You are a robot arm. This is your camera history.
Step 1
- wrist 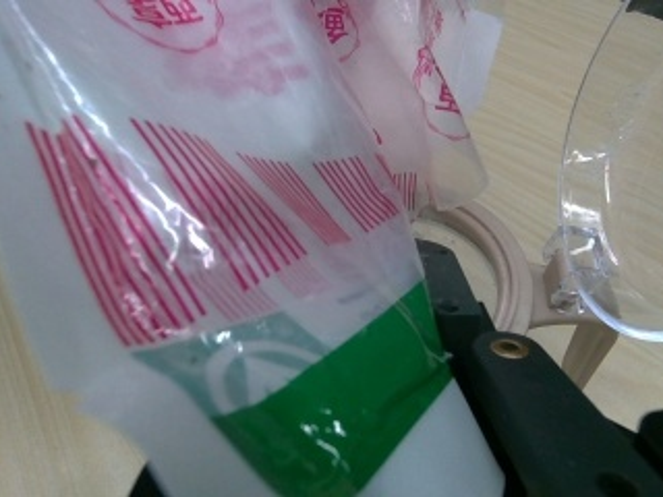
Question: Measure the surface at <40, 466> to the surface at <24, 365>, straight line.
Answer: 56 mm.

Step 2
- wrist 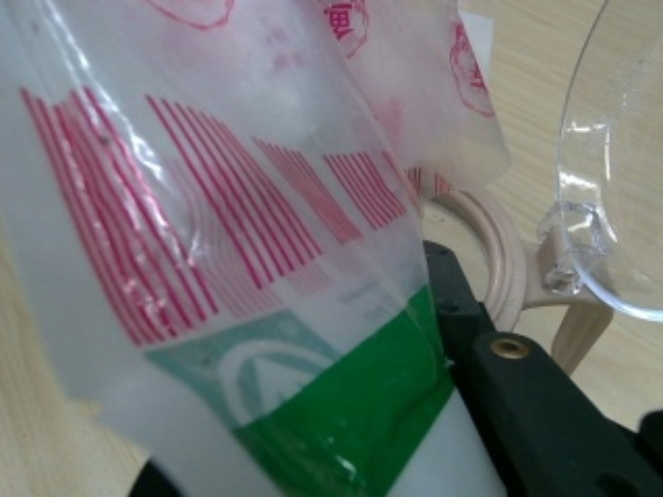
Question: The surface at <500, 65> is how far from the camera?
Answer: 328 mm.

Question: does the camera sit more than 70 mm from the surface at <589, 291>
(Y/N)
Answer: Y.

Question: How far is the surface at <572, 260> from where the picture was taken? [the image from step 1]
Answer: 112 mm.

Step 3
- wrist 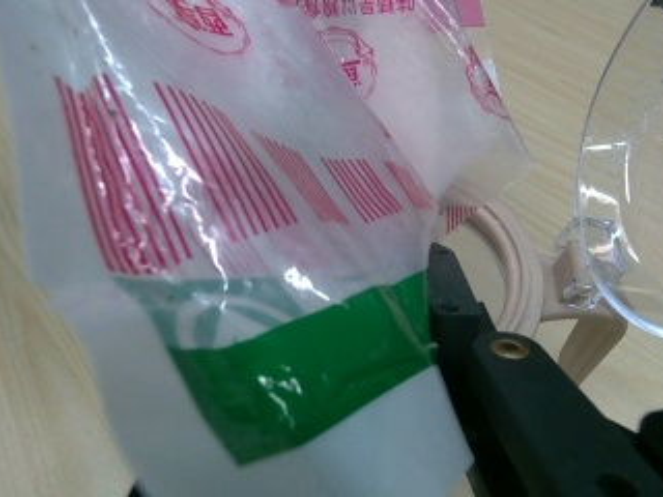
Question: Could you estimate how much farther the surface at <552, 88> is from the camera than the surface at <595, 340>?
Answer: 181 mm.

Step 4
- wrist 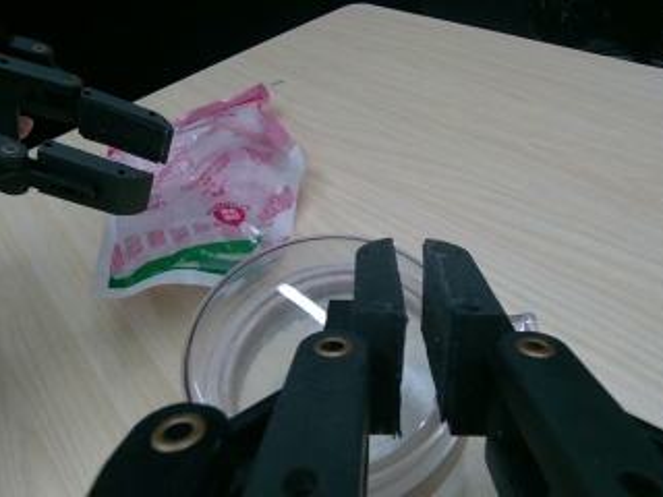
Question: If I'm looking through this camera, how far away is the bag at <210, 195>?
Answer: 307 mm.

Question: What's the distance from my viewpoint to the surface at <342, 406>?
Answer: 56 mm.

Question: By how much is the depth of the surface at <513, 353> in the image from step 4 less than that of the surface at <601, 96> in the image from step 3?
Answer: 42 mm.

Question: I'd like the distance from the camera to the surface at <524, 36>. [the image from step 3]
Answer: 359 mm.

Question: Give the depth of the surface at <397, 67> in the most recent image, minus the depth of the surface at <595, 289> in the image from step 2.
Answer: 363 mm.

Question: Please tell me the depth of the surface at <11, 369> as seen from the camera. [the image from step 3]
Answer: 217 mm.

